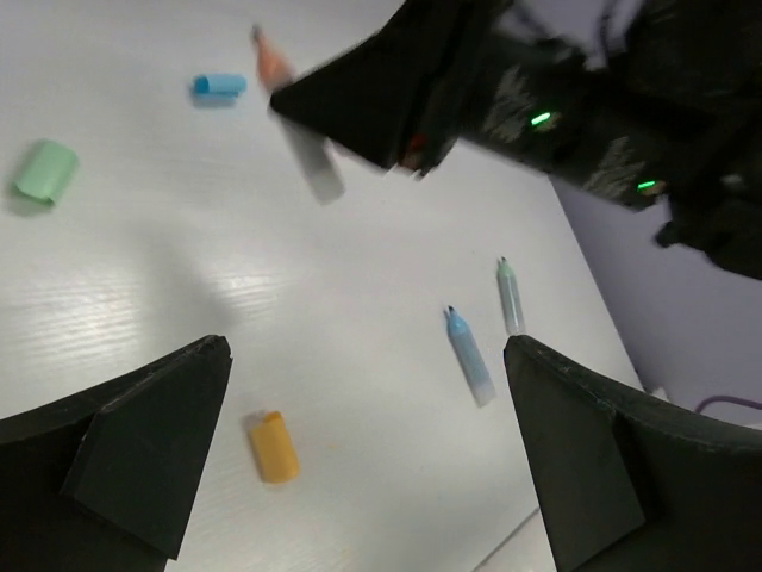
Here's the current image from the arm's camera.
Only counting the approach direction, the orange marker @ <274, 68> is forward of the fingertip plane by 7.0 in.
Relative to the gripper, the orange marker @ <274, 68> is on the left.
